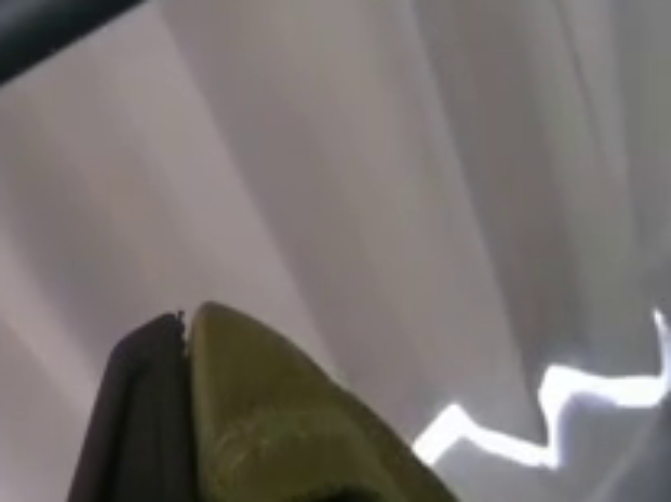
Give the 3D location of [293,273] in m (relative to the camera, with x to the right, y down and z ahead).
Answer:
(-0.048, 0.026, 1.176)

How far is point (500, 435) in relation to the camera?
142.7cm

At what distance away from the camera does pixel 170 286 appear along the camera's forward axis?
1.12 meters

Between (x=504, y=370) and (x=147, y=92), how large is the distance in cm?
63.6

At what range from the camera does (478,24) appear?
1.09 meters

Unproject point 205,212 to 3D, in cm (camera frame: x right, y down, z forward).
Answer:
(-13.2, -3.9, 108.1)

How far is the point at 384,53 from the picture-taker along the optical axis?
3.479 feet

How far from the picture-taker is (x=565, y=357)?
1425mm

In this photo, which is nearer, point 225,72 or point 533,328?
point 225,72

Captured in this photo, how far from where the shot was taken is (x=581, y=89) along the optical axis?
3.897ft

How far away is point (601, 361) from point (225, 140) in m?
0.65

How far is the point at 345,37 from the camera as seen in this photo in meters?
1.03

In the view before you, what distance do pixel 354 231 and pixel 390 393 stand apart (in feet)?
0.87

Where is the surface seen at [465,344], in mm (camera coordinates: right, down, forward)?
(152, 118, 1342)

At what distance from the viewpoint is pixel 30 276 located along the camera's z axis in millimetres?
1035

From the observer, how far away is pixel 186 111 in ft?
3.29

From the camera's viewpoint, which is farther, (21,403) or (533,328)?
(533,328)

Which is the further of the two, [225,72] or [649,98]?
[649,98]

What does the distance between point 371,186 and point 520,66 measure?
18.3 centimetres

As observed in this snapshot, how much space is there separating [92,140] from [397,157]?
326mm

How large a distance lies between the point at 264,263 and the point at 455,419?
416mm
